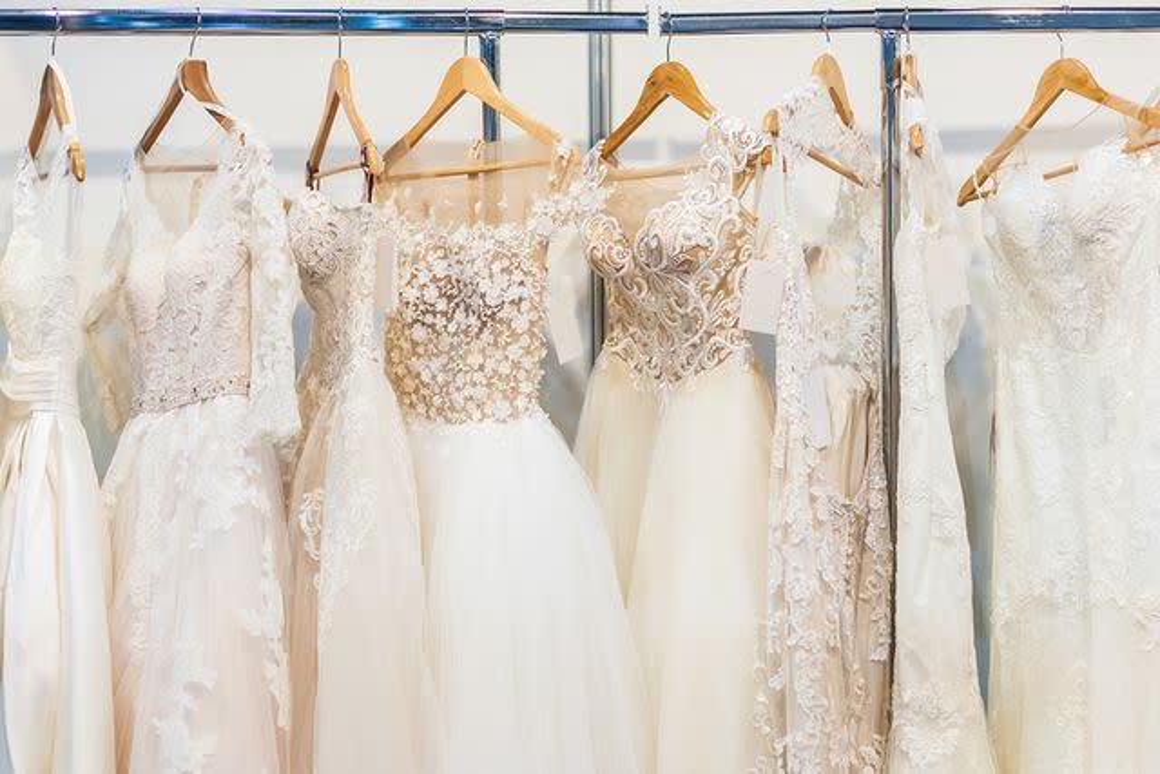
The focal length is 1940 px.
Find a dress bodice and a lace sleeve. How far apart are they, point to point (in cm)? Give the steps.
Dress bodice: at (472, 310), depth: about 371.1 cm
Lace sleeve: at (269, 305), depth: about 353.1 cm
Offset across the image: about 35.9 cm
Depth offset = 371.1 - 353.1 = 18.0 cm
Total distance = sqrt(offset across the image^2 + depth offset^2) = sqrt(35.9^2 + 18.0^2) = 40.2 cm
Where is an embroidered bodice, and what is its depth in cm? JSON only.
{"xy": [203, 290], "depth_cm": 363.4}
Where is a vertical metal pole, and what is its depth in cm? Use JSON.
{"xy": [889, 258], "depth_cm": 389.9}
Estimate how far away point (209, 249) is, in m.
3.639
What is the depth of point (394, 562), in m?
3.495
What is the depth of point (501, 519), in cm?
361.1
